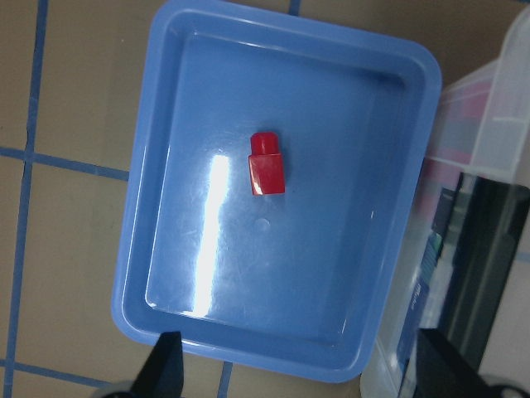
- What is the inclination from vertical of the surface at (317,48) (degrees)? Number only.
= 21
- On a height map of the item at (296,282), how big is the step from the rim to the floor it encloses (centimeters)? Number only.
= 3
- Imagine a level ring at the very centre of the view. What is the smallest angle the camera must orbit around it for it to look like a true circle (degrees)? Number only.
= 10
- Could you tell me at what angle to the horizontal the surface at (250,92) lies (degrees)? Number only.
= 1
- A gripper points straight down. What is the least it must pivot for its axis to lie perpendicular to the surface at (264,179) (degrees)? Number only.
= 9
